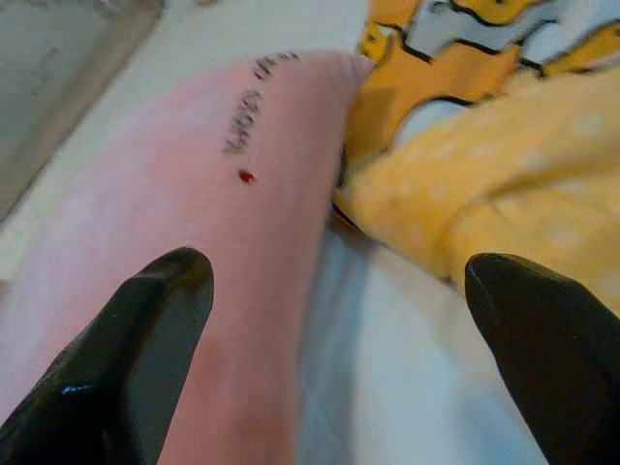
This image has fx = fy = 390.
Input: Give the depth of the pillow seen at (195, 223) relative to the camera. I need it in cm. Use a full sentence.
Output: The pillow seen at (195, 223) lies at roughly 21.6 centimeters from the camera.
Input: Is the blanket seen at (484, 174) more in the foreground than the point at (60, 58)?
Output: yep
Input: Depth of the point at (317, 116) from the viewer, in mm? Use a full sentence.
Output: The point at (317, 116) appears at a camera distance of 282 millimeters.
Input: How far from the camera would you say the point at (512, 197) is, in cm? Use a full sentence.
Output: The depth of the point at (512, 197) is 17.8 centimeters.
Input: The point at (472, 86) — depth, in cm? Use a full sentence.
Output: The camera sees the point at (472, 86) at a depth of 30.4 centimeters.
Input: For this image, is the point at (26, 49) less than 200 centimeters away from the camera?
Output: yep
